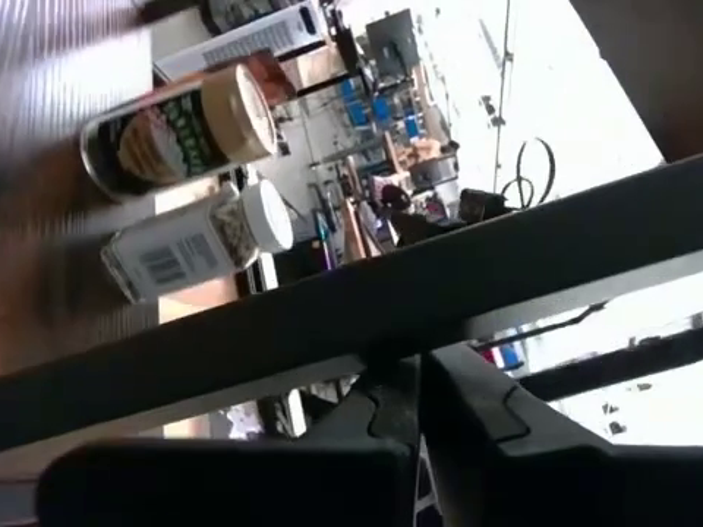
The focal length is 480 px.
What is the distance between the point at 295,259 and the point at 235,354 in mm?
2533

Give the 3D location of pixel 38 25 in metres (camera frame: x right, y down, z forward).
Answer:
(-0.192, -0.146, 0.298)

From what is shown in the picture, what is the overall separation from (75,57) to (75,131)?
57 millimetres

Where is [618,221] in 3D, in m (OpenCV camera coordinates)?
(0.043, -0.007, 0.074)

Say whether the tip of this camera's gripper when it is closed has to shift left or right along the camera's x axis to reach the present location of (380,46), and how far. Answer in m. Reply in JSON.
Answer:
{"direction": "right", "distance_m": 0.236}

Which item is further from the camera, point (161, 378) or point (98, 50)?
point (98, 50)

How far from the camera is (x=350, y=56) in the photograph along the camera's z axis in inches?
161.39

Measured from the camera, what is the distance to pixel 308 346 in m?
0.082

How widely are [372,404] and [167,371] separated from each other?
0.040m

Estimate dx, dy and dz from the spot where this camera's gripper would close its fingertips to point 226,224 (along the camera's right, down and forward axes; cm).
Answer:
(-9.8, -4.6, 21.0)

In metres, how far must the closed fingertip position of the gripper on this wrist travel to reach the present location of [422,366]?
0.022

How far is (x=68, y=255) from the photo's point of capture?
0.281 metres

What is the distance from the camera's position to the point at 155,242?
32.2cm

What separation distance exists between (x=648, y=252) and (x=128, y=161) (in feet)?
1.078

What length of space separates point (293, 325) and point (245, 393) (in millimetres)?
17

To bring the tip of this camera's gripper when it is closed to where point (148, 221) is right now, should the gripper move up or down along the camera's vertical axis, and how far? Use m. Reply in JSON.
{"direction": "up", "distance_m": 0.048}

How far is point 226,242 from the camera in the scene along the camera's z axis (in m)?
0.323

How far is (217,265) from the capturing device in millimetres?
330

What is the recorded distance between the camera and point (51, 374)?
91 mm

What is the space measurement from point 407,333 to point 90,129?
318 mm

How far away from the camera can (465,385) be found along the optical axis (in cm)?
7.4

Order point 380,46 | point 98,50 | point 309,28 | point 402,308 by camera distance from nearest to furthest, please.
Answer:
point 402,308 → point 98,50 → point 309,28 → point 380,46

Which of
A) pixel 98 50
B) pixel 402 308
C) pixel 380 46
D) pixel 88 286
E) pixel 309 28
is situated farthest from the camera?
pixel 380 46

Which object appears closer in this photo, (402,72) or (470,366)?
(470,366)

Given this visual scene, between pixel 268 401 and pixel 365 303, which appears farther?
pixel 268 401

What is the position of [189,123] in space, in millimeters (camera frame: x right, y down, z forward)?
(-105, -91, 313)

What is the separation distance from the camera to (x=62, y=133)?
30.0cm
